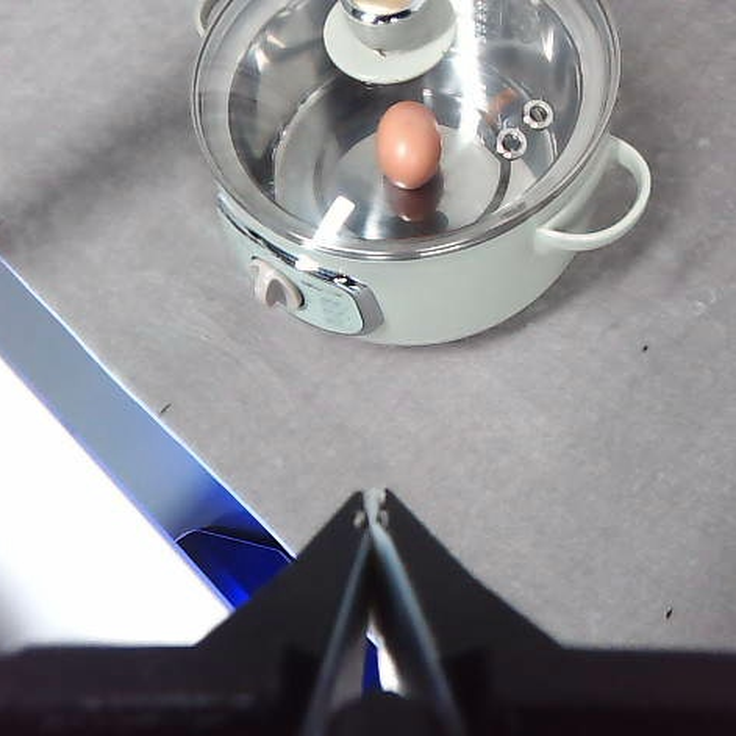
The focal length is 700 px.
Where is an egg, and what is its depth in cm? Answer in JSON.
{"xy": [408, 141], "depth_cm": 43.8}
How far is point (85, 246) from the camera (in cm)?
55.0
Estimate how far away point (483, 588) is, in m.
0.093
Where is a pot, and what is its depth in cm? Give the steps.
Pixel: (424, 299)
Opposite edges: (213, 173), (650, 173)
Apparent size = 650 - 213 = 437 px
Actual size ≈ 23.6 cm
Distance from the camera = focal length × actual size / apparent size = 700 × 23.6 / 437 = 37.8 cm
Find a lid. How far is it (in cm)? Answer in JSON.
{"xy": [486, 127], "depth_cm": 49.1}
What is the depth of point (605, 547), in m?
0.427
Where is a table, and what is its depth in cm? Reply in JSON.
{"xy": [674, 518], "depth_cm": 42.8}
